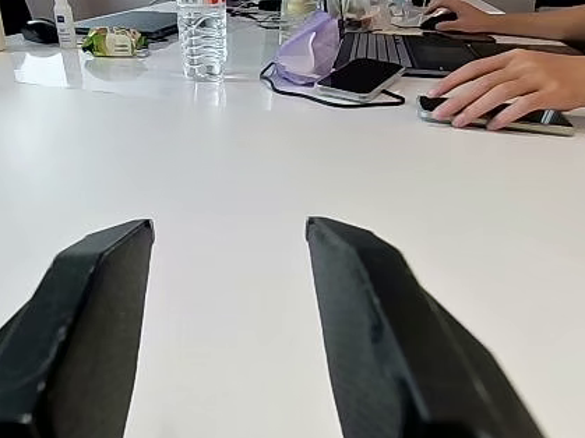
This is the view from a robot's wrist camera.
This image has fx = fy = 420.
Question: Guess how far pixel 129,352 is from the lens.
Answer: Depth: 7.9 centimetres.

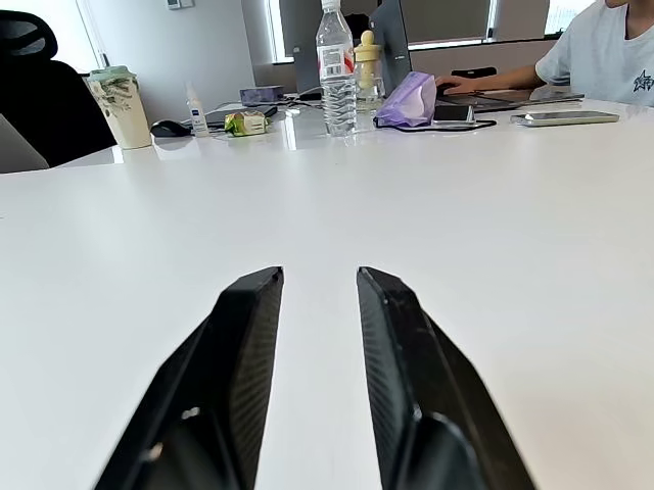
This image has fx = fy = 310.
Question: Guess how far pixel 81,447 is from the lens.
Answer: Depth: 13.4 centimetres.

